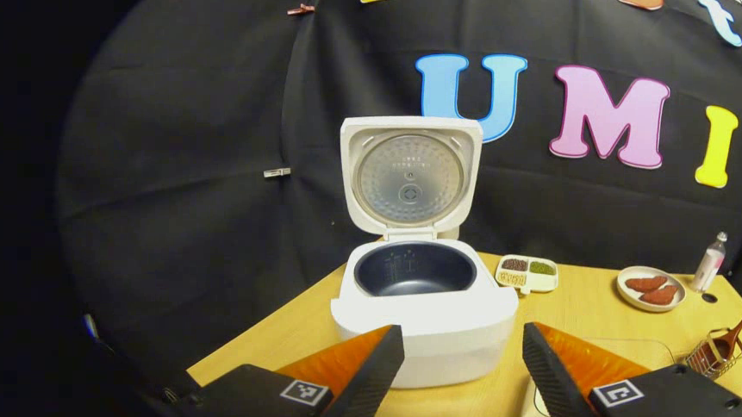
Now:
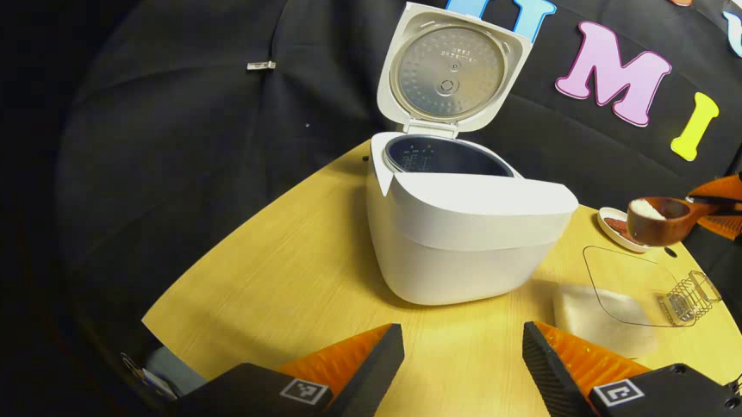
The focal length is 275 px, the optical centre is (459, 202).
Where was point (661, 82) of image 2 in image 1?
[663, 110]
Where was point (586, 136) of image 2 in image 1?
[598, 194]
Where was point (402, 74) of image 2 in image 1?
[364, 191]
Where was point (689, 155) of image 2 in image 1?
[719, 181]
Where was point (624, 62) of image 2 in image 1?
[616, 100]
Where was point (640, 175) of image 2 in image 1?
[669, 217]
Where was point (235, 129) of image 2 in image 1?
[266, 231]
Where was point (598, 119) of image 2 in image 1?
[606, 173]
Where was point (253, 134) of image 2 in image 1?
[285, 234]
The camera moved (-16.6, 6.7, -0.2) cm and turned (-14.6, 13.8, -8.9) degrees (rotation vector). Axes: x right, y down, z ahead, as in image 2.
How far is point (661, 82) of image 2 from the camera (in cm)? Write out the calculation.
In image 1: (663, 110)
Lens distortion: too large to triangulate
Depth ≈ 64.2 cm
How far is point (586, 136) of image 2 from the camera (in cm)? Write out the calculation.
In image 1: (598, 194)
Lens distortion: too large to triangulate
Depth ≈ 77.3 cm
